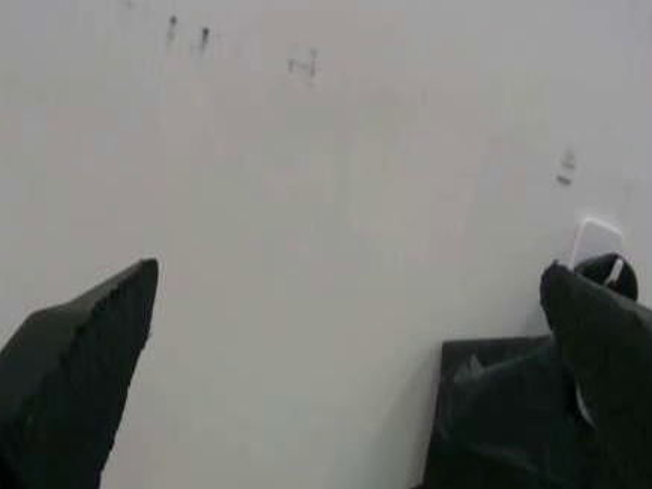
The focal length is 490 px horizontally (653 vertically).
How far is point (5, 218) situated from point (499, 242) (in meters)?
0.466

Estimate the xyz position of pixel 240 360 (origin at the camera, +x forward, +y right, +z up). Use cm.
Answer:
(45.7, -8.1, -8.3)

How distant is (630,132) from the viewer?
510 millimetres

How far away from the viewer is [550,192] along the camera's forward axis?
0.499 metres

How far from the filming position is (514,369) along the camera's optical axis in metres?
0.464

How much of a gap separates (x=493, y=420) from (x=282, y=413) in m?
0.198

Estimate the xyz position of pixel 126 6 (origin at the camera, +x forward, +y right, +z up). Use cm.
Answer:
(43.5, -17.8, 15.9)

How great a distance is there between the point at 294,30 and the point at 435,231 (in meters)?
0.196

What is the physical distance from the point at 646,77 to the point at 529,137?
0.437 feet

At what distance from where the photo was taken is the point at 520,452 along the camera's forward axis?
455 mm

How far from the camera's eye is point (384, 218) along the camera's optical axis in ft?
1.559

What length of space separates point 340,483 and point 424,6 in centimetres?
35.5

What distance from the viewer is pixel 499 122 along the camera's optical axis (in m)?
0.490

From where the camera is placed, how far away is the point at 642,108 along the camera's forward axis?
1.678 ft

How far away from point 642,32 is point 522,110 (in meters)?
0.140

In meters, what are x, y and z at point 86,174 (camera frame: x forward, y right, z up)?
(0.434, -0.217, 0.047)

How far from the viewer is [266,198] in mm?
458

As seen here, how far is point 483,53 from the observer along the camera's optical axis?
0.486 metres
